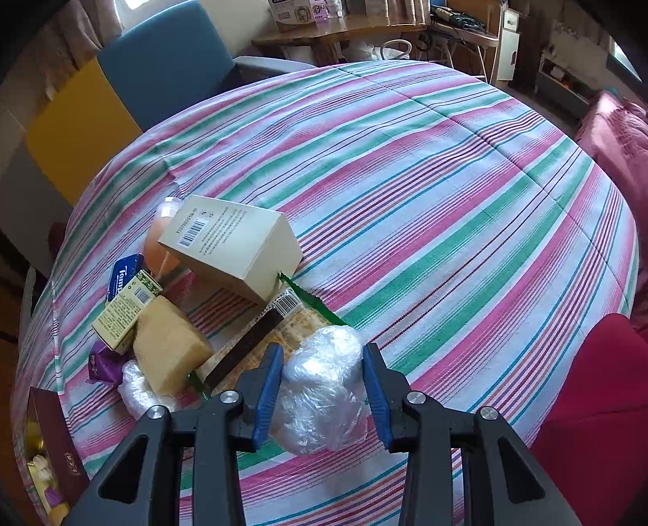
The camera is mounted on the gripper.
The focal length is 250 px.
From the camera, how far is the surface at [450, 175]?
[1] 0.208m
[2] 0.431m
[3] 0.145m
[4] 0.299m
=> 1
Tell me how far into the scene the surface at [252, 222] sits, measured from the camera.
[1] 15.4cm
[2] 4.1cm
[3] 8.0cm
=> 1
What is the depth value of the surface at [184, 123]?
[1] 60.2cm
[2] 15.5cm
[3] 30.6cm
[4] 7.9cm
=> 3
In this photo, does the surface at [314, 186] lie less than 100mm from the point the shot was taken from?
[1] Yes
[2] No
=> 2
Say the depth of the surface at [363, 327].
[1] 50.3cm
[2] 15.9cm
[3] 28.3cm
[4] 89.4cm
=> 2
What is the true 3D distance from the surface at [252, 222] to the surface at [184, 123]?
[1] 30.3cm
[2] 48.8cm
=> 1
